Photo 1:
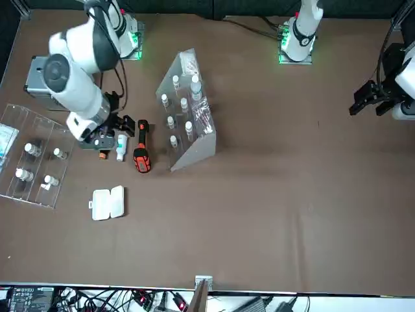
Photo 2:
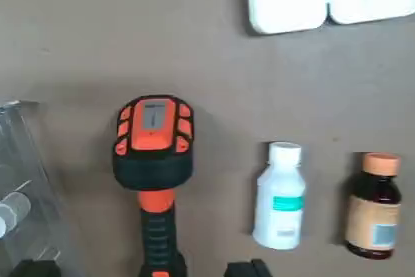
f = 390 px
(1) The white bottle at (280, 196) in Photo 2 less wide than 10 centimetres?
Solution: Yes
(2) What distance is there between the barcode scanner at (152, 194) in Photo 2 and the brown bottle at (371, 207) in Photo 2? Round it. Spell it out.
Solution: Twenty-one centimetres
